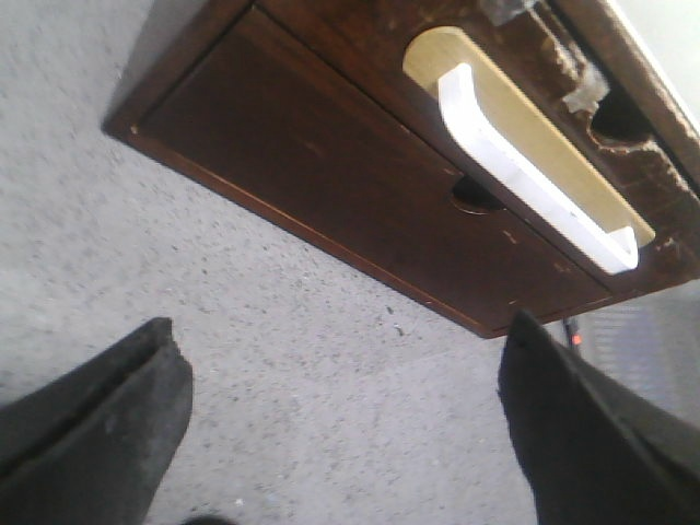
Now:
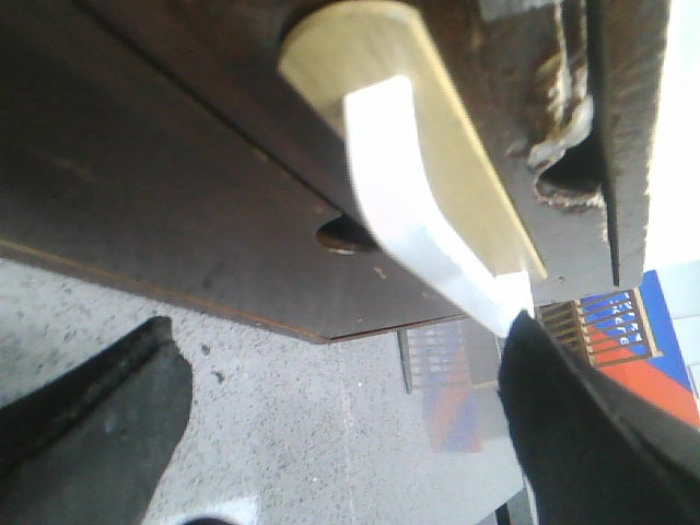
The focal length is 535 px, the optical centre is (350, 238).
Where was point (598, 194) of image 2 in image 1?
[651, 141]
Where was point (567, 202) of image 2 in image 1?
[627, 150]
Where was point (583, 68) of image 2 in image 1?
[572, 43]
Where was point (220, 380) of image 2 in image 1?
[401, 334]
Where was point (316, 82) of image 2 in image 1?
[422, 74]
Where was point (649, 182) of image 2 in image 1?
[684, 124]
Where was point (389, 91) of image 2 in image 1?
[458, 71]
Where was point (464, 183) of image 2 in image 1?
[531, 134]
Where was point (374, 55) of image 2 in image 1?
[447, 54]
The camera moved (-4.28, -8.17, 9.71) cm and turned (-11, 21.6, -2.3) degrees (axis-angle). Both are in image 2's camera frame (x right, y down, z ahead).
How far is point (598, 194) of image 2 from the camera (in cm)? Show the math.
In image 1: (651, 141)
Lens distortion: small
With the camera's turn undone = (651, 141) rotated by (11, -21.6, 2.3) degrees = (436, 56)
Shift in x = 436 - 598 = -162 px
Pixels from centre = 436 - 350 = 86 px
Depth = (focal length * move right - pixels from centre * move ahead) / shift = (535 * (-4.28) - 86 * 9.71) / (-162) = (-2289.8 - 835.06) / (-162) = -3124.86 / (-162) = 19.3 cm
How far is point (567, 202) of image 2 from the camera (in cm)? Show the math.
In image 1: (627, 150)
Lens distortion: small
With the camera's turn undone = (627, 150) rotated by (11, -21.6, 2.3) degrees = (415, 62)
Shift in x = 415 - 567 = -152 px
Pixels from centre = 415 - 350 = 65 px
Depth = (focal length * move right - pixels from centre * move ahead) / shift = (535 * (-4.28) - 65 * 9.71) / (-152) = (-2289.8 - 631.15) / (-152) = -2920.95 / (-152) = 19.2 cm
